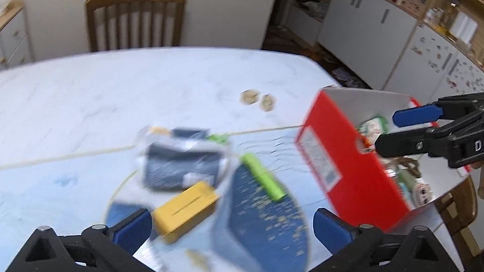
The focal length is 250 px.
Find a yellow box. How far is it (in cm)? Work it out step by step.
Position in the image: (188, 209)
Edges: (175, 196), (196, 225)
Apparent size = √((196 − 175)² + (225 − 196)²) = 36 px
Physical size ≈ 3.9 cm
Depth = focal length × physical size / apparent size = 250 × 3.9 / 36 = 27.1 cm
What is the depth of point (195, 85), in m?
0.463
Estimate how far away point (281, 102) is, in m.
0.483
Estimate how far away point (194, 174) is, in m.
0.300
